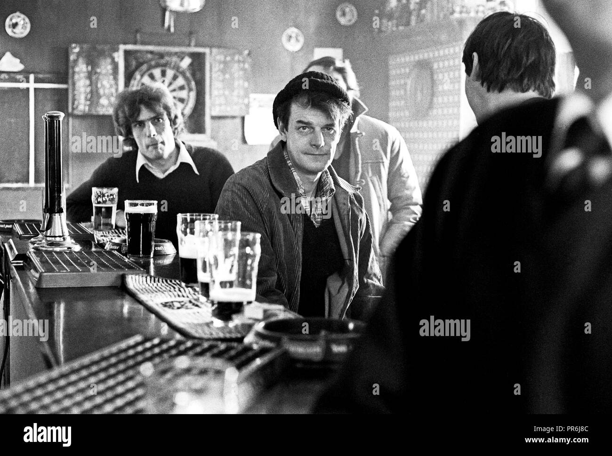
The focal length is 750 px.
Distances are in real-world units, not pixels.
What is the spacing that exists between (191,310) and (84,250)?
0.69m

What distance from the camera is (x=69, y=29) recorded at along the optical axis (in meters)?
4.41

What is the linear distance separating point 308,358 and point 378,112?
4030 mm

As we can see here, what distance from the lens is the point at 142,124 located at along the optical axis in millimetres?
2568

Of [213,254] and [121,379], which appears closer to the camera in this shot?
[121,379]

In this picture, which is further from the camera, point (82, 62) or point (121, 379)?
point (82, 62)

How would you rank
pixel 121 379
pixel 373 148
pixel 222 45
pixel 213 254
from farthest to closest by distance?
1. pixel 222 45
2. pixel 373 148
3. pixel 213 254
4. pixel 121 379

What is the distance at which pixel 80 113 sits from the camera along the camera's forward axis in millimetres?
4477

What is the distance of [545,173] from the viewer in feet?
1.96

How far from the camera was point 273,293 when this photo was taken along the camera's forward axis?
164cm

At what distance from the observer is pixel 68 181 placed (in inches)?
172

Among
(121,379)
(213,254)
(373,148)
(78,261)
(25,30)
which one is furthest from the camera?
(25,30)

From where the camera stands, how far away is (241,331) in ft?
3.15

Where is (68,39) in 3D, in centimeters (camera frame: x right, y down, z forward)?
(-139, -110, 440)

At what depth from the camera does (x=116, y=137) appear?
472 cm

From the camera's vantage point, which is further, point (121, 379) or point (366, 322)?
point (121, 379)

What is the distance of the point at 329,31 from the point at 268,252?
3072mm

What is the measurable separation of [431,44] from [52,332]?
154 inches

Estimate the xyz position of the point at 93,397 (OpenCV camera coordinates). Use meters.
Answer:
(-0.22, 0.17, 0.77)

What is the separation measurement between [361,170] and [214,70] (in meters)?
2.54

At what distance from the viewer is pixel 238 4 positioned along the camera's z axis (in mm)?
4387

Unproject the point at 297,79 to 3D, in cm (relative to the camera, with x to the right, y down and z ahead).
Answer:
(-2, -37, 189)

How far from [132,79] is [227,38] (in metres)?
0.66
